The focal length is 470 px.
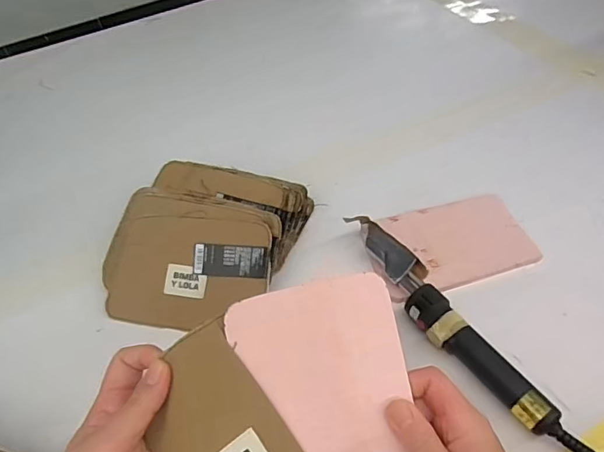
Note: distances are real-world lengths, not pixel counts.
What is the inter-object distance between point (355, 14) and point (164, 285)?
30.02 inches

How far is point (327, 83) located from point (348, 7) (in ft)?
0.877

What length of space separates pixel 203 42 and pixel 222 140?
0.360m

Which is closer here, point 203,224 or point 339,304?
point 339,304

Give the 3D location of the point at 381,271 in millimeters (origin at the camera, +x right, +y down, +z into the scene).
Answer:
(88, 50, 512)

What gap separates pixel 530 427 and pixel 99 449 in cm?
33.5

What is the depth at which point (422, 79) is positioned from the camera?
2.672 feet

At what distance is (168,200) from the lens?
22.58 inches

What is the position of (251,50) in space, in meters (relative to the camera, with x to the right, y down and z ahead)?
(-0.109, -0.379, 1.007)

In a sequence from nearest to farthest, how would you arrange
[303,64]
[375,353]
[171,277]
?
[375,353] → [171,277] → [303,64]

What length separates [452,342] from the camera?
1.444ft

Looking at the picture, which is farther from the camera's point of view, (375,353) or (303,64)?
(303,64)

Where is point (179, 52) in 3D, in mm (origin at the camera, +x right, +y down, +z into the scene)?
(-282, -400, 1068)

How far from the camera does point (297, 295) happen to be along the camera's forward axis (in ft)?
1.050

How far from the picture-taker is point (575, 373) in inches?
17.01

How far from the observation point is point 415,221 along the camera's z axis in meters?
0.569

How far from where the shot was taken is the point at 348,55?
0.925 meters

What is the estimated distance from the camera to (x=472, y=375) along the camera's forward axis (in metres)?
0.429

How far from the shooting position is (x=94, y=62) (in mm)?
1047

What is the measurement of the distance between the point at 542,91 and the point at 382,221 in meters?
0.382

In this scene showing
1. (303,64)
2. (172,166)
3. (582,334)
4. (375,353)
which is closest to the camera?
(375,353)

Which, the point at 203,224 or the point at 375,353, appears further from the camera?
the point at 203,224

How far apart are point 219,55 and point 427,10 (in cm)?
45.1
